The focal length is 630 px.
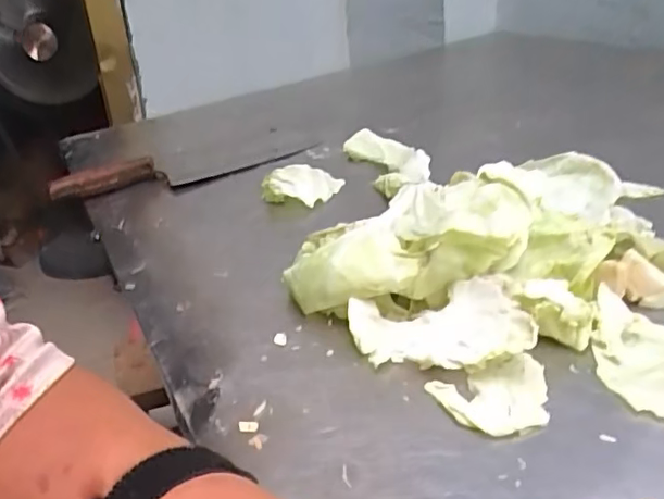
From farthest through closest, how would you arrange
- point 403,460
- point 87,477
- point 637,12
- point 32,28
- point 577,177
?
point 32,28 > point 637,12 > point 577,177 > point 403,460 > point 87,477

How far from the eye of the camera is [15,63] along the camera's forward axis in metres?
2.035

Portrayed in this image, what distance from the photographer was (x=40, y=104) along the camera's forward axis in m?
2.037

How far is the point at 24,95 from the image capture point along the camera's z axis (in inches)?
81.40

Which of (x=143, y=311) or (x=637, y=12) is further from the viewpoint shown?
(x=637, y=12)

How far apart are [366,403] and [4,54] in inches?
84.07

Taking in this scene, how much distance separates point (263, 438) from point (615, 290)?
0.236 metres

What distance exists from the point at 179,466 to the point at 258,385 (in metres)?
0.121

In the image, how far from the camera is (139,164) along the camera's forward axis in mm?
716

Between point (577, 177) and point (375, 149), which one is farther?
point (375, 149)

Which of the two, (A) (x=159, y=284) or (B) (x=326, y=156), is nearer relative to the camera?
(A) (x=159, y=284)

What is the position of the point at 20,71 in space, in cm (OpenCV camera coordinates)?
(-101.7, -58.2, 202.0)

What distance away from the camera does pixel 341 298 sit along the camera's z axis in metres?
0.407

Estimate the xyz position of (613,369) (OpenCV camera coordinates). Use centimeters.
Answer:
(15.6, 6.7, 36.2)

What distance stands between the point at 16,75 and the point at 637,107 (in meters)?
1.937

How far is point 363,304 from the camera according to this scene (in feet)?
1.305

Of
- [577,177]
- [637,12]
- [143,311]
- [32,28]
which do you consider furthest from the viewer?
[32,28]

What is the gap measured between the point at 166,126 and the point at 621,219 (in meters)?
0.649

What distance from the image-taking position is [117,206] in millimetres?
673

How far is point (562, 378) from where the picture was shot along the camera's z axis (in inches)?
14.08

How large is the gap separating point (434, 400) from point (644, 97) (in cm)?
58.5

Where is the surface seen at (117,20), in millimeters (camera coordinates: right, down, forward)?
(-447, -478, 1310)

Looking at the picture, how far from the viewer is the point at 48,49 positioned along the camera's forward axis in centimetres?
195.0
